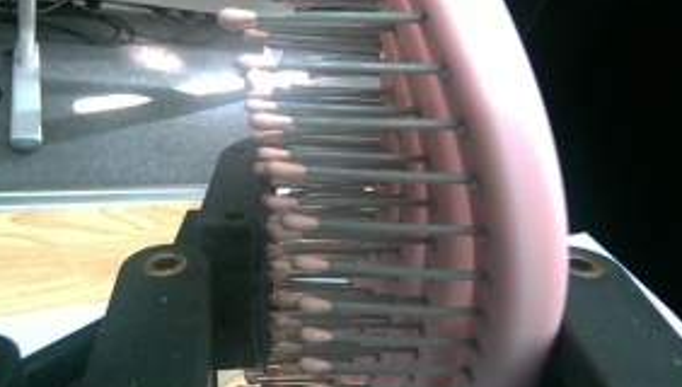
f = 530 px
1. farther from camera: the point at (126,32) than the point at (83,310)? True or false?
True
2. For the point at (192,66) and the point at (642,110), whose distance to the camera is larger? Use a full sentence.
As for the point at (192,66) and the point at (642,110), the farther away is the point at (192,66).
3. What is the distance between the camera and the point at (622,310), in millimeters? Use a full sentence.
Relative to the camera, the point at (622,310) sits at a depth of 70 millimetres.
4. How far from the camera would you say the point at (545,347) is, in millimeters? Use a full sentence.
Seen from the camera, the point at (545,347) lies at a depth of 69 millimetres.
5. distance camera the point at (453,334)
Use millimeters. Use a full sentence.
The camera depth at the point at (453,334) is 71 millimetres.
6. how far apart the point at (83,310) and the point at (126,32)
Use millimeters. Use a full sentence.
Measured in 3D, the distance from the point at (83,310) to the point at (126,32) is 1751 millimetres.
